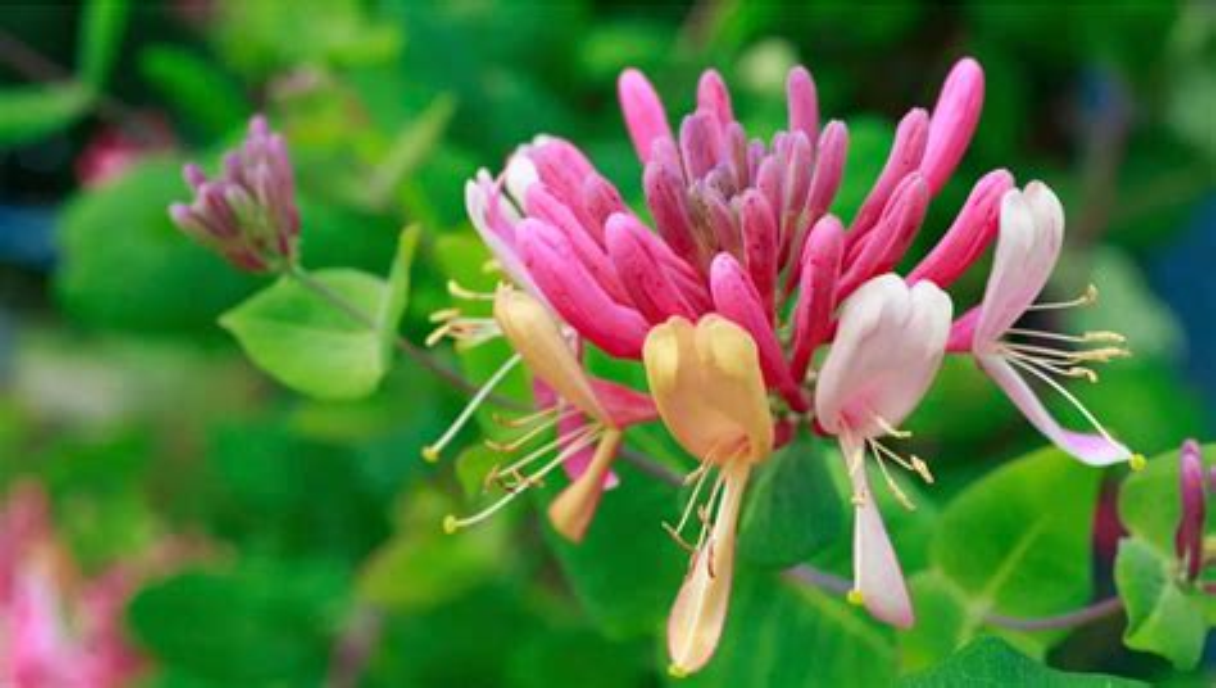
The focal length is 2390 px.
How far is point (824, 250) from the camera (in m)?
0.201
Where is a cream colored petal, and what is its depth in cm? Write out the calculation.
Pixel: (706, 584)
Endpoints: (681, 673), (742, 463)
Size in the image = √((742 − 681)² + (673 − 463)²) = 219 px
Real size ≈ 1.9 cm
Distance from the camera = focal length × real size ÷ size in the image = 2390 × 1.9 ÷ 219 = 20.7 cm
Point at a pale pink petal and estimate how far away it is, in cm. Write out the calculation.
Pixel: (876, 555)
Endpoints: (847, 442), (894, 625)
Size in the image = √((894 − 847)² + (625 − 442)²) = 189 px
Real size ≈ 1.6 cm
Distance from the camera = focal length × real size ÷ size in the image = 2390 × 1.6 ÷ 189 = 20.2 cm
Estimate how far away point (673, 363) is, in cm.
19.5
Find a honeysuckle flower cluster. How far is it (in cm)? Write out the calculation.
Pixel: (760, 317)
Endpoints: (437, 337), (1089, 296)
Size in the image = √((1089 − 437)² + (337 − 296)²) = 653 px
Real size ≈ 5.7 cm
Distance from the camera = focal length × real size ÷ size in the image = 2390 × 5.7 ÷ 653 = 20.9 cm
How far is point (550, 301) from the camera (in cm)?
20.7
